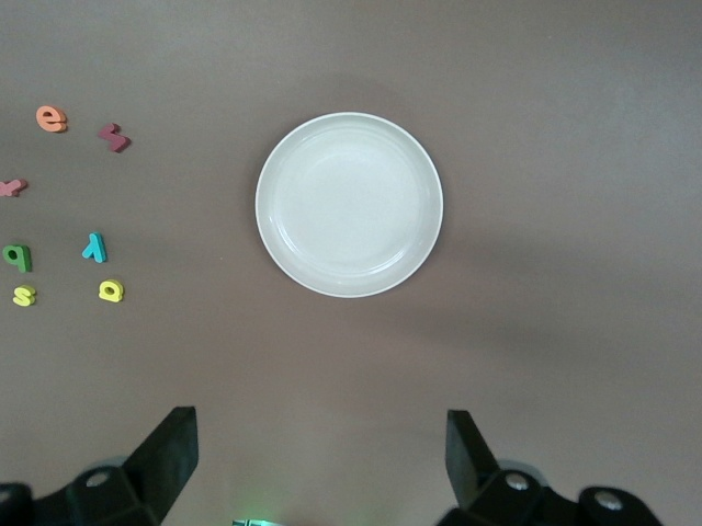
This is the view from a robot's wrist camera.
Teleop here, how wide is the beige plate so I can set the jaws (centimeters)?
approx. 20.0 cm
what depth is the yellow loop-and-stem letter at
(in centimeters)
approx. 51.3 cm
